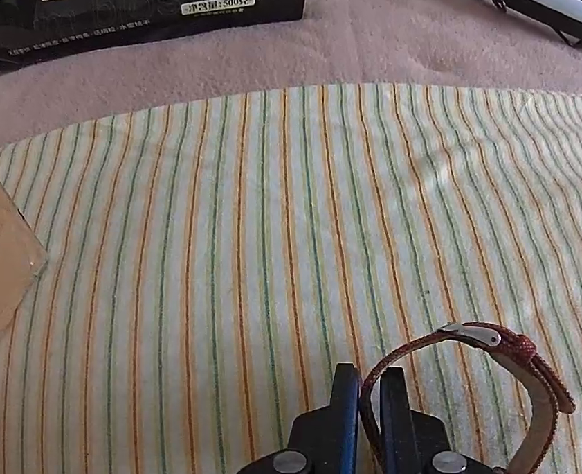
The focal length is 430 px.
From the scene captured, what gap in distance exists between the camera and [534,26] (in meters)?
0.293

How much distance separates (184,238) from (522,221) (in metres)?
0.142

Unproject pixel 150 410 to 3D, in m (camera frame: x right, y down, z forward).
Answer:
(-0.047, 0.054, 0.125)

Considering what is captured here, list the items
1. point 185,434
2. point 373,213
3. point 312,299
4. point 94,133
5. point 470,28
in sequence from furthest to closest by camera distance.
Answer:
1. point 470,28
2. point 94,133
3. point 373,213
4. point 312,299
5. point 185,434

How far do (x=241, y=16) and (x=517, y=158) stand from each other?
18.7cm

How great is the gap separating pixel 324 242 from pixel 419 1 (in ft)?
0.807

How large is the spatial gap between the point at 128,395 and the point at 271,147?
117mm

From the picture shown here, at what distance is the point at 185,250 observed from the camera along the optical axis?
0.516 feet

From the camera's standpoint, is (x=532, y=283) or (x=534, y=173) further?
(x=534, y=173)

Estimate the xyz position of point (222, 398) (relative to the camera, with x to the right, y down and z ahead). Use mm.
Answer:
(-23, 50, 128)

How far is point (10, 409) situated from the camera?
0.121 m

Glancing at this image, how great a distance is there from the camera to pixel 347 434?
0.275 feet

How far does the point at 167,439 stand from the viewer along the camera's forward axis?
12.0 centimetres

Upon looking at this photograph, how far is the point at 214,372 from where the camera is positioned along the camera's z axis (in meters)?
0.133

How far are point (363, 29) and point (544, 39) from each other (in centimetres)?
16.2

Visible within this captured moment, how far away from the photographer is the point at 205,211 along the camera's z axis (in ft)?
0.547

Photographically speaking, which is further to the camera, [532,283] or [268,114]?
[268,114]

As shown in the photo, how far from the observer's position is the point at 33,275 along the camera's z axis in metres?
0.148

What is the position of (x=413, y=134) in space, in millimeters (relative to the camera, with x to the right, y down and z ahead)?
(57, -50, 195)

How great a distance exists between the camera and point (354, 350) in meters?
0.137

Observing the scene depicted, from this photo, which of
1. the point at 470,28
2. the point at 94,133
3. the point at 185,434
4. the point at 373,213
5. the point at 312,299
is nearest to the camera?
the point at 185,434

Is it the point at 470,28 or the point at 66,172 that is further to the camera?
the point at 470,28

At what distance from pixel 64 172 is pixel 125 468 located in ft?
0.432
